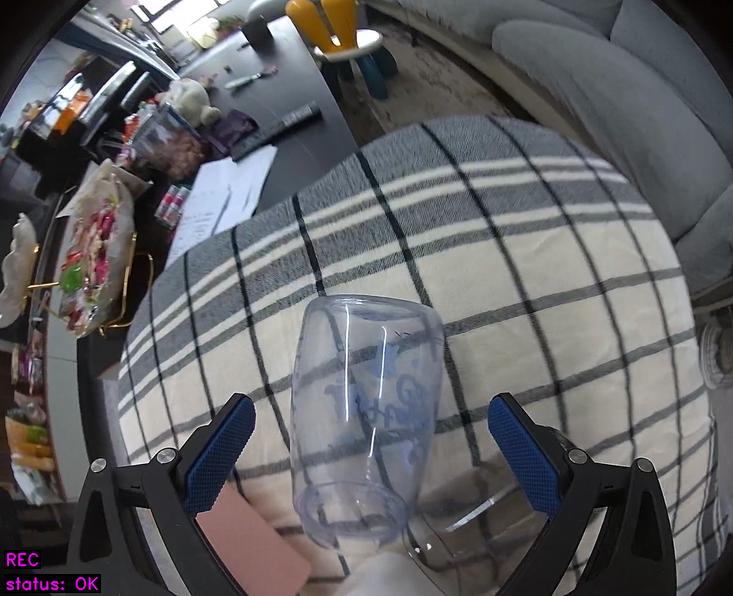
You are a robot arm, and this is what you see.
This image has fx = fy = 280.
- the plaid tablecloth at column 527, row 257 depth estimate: 16.2 centimetres
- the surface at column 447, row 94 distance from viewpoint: 79.6 centimetres
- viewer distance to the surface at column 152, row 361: 21.5 centimetres
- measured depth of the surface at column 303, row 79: 40.0 centimetres
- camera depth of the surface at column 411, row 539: 14.2 centimetres
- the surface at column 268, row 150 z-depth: 35.2 centimetres
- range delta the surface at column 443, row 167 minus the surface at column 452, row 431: 3.2 centimetres
